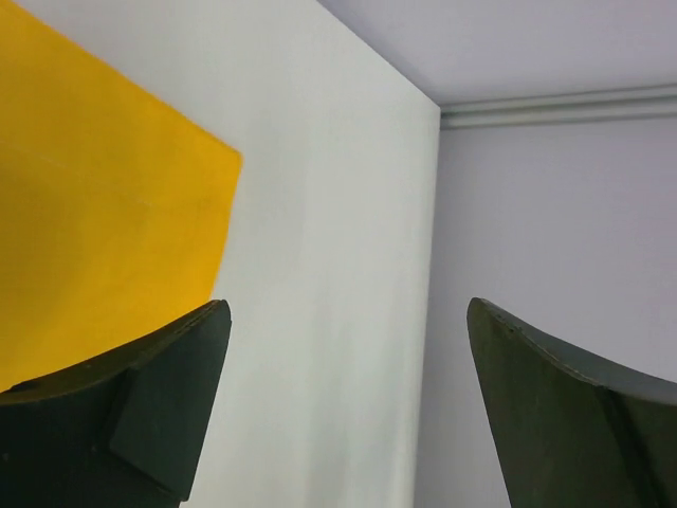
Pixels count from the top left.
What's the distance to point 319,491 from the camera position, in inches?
About 14.0 in.
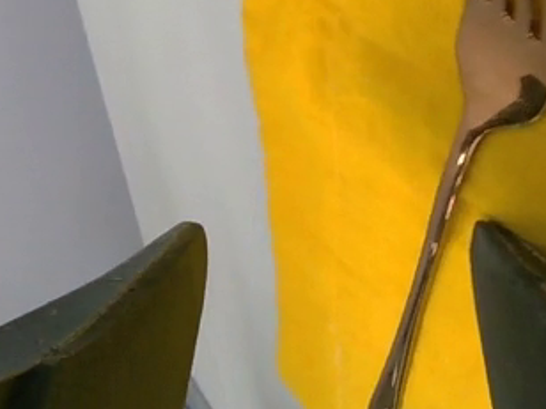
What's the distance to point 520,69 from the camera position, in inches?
About 4.3 in.
